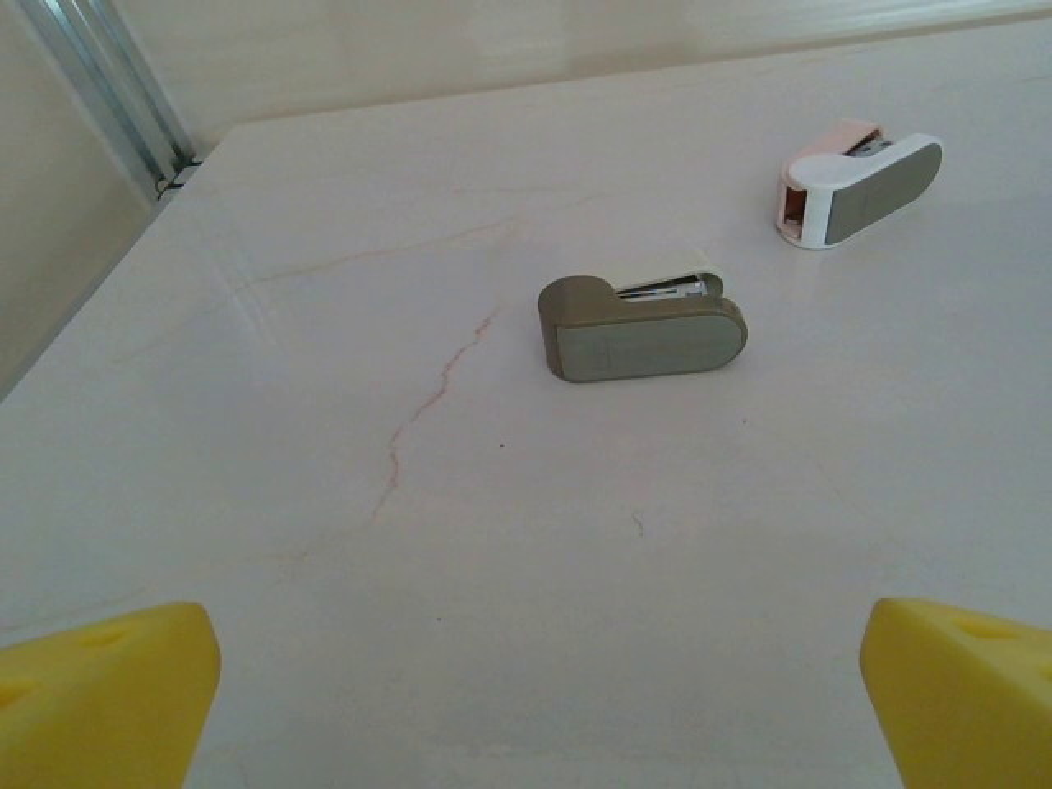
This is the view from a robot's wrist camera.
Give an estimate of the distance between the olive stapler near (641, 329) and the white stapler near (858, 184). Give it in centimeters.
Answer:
10.7 centimeters
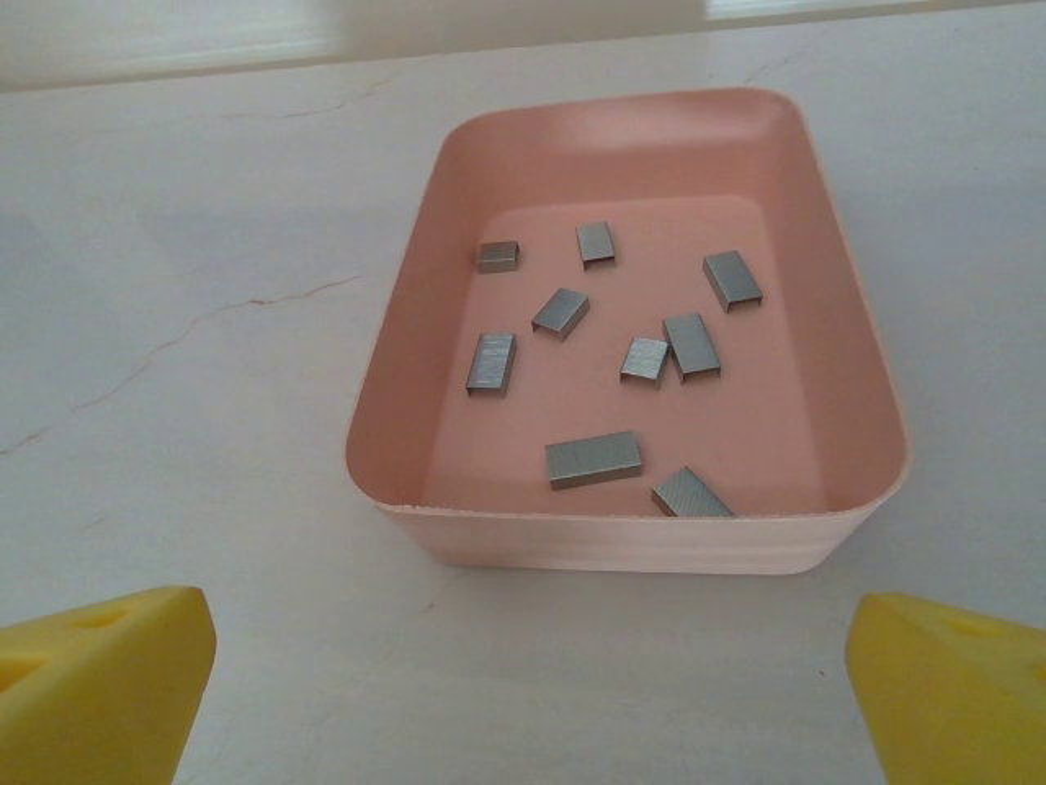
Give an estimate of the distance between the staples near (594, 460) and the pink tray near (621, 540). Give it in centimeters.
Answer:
4.2 centimeters
